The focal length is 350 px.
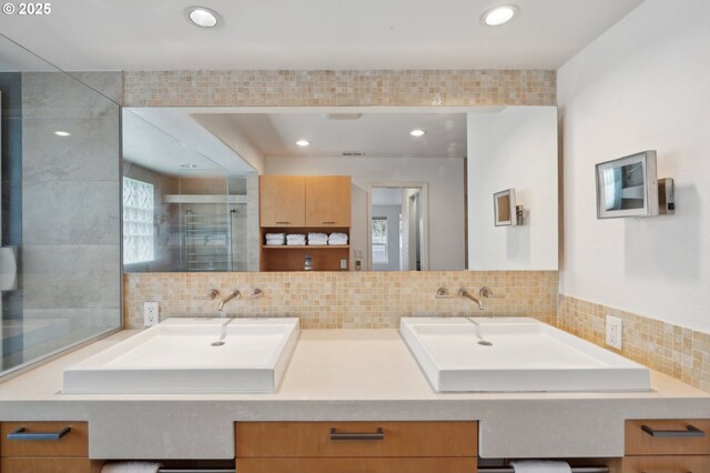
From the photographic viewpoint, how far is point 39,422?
1.09 metres

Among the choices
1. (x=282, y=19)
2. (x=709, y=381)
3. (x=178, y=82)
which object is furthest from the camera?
(x=178, y=82)

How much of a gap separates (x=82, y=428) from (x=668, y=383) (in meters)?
1.89

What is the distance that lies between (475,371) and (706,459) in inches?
29.5

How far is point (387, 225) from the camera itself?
1.71 m

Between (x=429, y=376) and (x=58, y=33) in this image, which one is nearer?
(x=429, y=376)

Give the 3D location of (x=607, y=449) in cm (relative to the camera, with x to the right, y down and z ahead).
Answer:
(77, 65, 106)

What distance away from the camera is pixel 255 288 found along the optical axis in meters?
1.75

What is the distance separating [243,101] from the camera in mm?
1715

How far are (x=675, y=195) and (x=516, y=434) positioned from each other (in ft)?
3.02

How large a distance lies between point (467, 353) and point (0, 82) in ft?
6.95

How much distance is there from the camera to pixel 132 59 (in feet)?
5.29

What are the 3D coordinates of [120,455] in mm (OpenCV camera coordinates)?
(-734, 686, 1081)

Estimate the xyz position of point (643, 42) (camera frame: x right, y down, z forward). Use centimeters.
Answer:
(103, -69, 124)

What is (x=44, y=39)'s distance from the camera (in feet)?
4.75

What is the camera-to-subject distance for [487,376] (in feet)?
3.59

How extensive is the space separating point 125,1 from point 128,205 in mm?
920

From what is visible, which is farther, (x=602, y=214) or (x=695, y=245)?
(x=602, y=214)

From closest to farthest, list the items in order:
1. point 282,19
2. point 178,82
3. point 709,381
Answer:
point 709,381
point 282,19
point 178,82

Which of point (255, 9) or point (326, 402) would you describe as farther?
point (255, 9)

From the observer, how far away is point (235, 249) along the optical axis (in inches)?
69.1

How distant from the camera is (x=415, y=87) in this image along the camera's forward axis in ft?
5.63

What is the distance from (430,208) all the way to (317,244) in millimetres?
598
